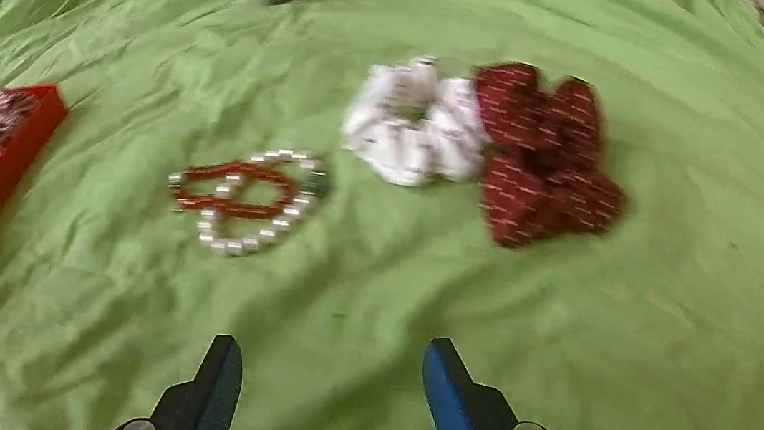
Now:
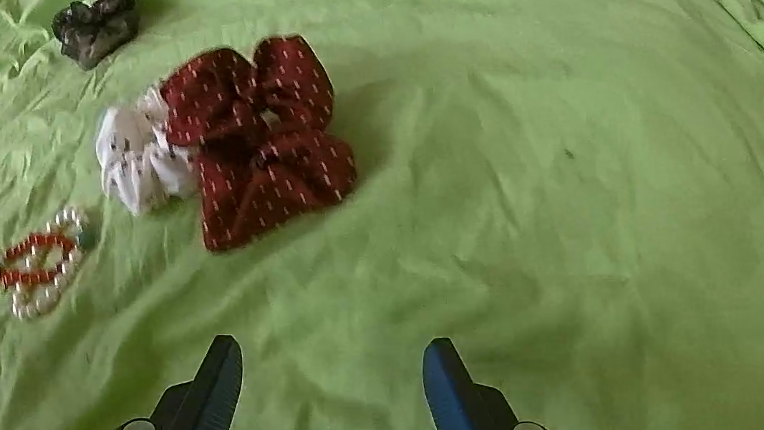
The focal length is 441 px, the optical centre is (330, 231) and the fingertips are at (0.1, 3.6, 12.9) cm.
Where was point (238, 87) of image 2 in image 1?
[541, 107]
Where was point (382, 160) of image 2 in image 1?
[630, 210]
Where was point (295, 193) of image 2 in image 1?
[579, 217]
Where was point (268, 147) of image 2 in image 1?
[569, 172]
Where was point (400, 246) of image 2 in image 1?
[645, 283]
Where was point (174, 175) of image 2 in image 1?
[458, 160]
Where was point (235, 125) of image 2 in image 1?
[549, 142]
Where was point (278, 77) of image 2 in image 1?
[571, 112]
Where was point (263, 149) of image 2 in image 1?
[562, 171]
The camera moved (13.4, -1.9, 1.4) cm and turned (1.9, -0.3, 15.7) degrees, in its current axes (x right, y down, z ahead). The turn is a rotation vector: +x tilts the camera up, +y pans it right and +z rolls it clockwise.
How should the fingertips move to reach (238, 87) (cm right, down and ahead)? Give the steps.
In image 1: (541, 107)
Lens distortion: too large to triangulate
Estimated depth: about 18.9 cm
Right of the camera: about -4.2 cm
Down from the camera: about -6.5 cm
From the fingertips = (right, down, depth) - fingertips = (-4.2, -6.5, 18.9) - (0.1, 3.6, 12.9) = (-4.3, -10.1, 6.0) cm
Would closing now pinch that exact spot? no
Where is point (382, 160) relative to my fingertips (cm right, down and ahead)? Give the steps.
In image 1: (630, 210)
Lens distortion: too large to triangulate
Estimated depth: about 18.9 cm
Right of the camera = (x - centre x) * depth / focal length = (382 - 330) * 18.9 / 441 = 2.2 cm
Down from the camera = (y - centre y) * depth / focal length = (160 - 231) * 18.9 / 441 = -3.0 cm
From the fingertips = (right, down, depth) - fingertips = (2.2, -3.0, 18.9) - (0.1, 3.6, 12.9) = (2.1, -6.6, 6.0) cm
Would closing now pinch that exact spot? no
